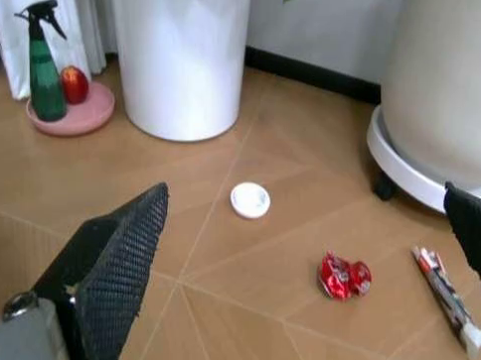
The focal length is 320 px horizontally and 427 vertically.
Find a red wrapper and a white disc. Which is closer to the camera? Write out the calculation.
Red wrapper: pixel (344, 280), depth: about 60.9 cm
White disc: pixel (248, 196), depth: about 76.0 cm
Comparison: 60.9 < 76.0
Answer: red wrapper
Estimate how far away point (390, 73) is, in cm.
80.5
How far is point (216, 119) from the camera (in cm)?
89.2
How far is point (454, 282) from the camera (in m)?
0.706
